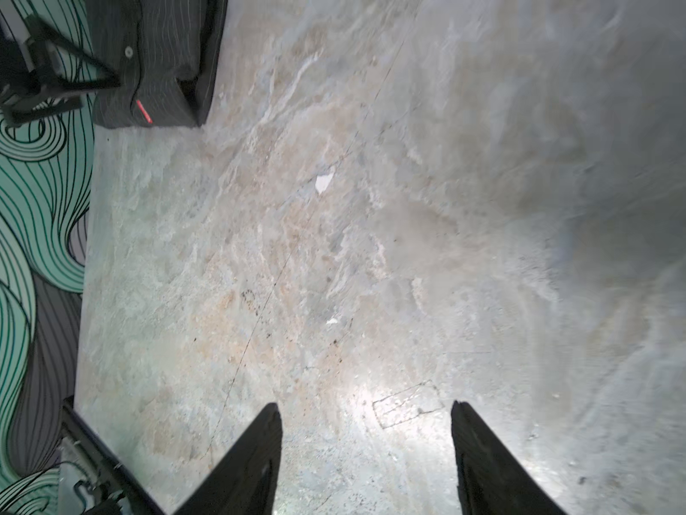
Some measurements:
The direct distance between the spot at pixel (549, 99) and the shirt @ (155, 67) works out to 41 cm.
The difference in camera distance, the shirt @ (155, 67) minus the spot at pixel (576, 149), is 21 cm.
Between the spot at pixel (520, 409) and the spot at pixel (604, 293), the one lying at greater depth is the spot at pixel (520, 409).
The distance between the camera and the spot at pixel (672, 487) comes out to 13 cm.
Comparing how far the spot at pixel (172, 290) and the spot at pixel (387, 141) are from the camera, the nearer is the spot at pixel (387, 141).
Straight-line distance, the spot at pixel (672, 487) to the spot at pixel (387, 141): 24 cm.
The estimated depth of the spot at pixel (549, 99) from the camera is 16 cm.
